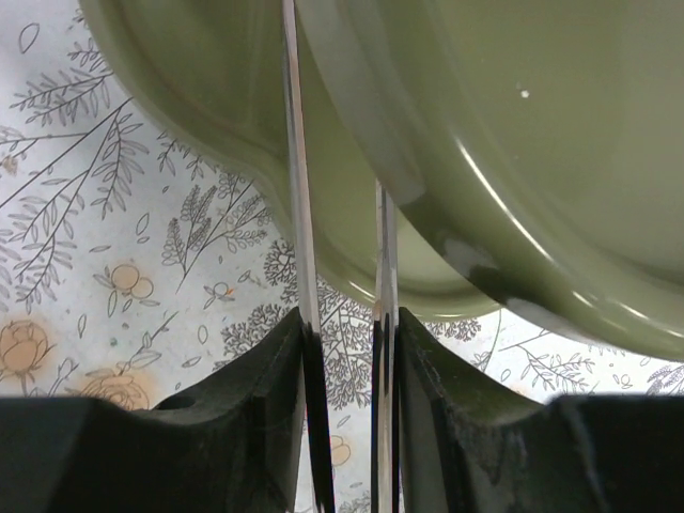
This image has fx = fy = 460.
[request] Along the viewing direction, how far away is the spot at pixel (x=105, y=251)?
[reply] Around 179 millimeters
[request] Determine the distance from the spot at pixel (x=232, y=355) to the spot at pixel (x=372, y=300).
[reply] Around 63 millimeters
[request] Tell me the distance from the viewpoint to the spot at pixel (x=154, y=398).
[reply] Around 187 millimeters
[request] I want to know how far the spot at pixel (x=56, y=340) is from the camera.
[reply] Around 177 millimeters
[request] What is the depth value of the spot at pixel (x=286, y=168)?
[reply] Around 182 millimeters
